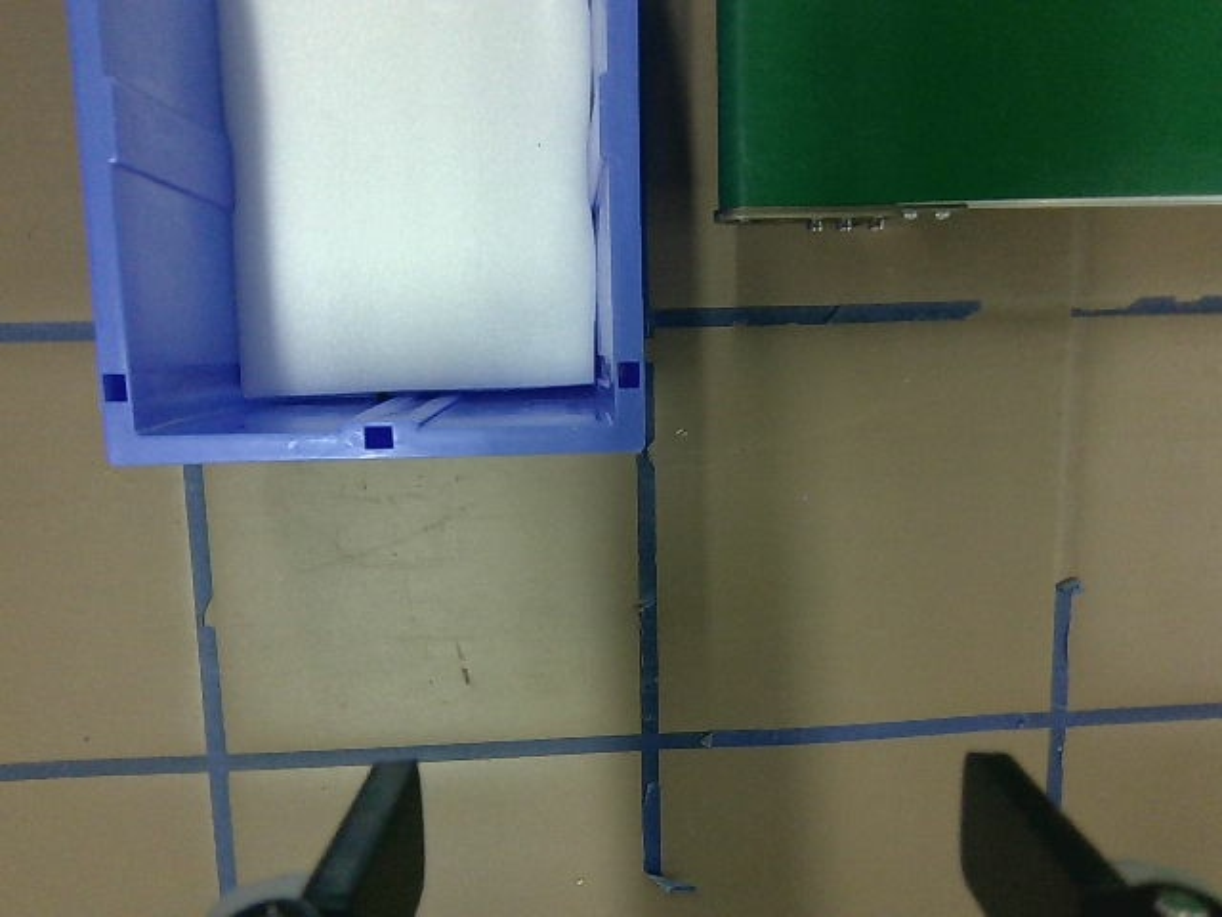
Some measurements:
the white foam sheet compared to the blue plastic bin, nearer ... blue plastic bin
